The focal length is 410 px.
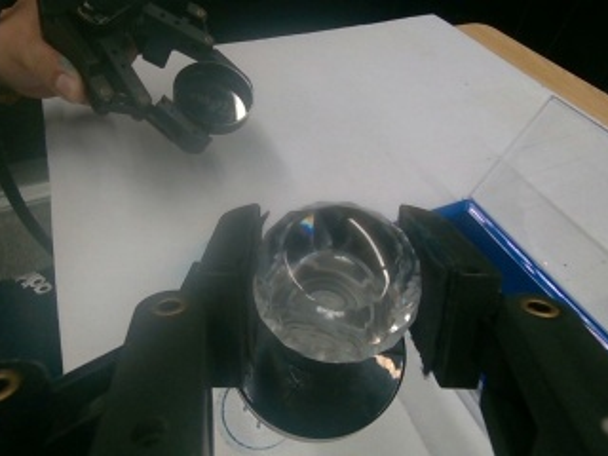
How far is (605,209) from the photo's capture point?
1.077ft

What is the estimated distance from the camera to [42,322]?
283mm

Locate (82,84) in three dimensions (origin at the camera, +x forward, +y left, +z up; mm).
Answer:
(286, 156, 101)

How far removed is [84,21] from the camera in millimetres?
268

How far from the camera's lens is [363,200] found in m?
0.32

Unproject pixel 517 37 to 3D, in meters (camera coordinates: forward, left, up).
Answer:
(1.339, -0.690, 0.617)

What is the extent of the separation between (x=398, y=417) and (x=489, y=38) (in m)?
0.54

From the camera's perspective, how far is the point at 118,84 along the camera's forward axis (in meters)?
0.28

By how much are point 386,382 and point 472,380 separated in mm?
25

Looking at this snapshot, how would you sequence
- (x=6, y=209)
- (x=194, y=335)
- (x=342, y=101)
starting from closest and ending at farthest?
(x=194, y=335) → (x=342, y=101) → (x=6, y=209)

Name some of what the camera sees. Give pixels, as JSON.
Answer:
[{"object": "clear-knobbed stamp", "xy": [335, 276]}]

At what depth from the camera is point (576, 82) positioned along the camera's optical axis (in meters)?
0.51

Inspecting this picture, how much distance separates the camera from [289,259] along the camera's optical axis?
89 mm

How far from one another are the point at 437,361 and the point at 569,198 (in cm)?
31.6

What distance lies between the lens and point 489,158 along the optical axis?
1.189ft

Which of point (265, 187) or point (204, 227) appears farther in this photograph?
point (265, 187)

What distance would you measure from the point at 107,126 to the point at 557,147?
0.35 meters

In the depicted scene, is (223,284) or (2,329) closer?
(223,284)
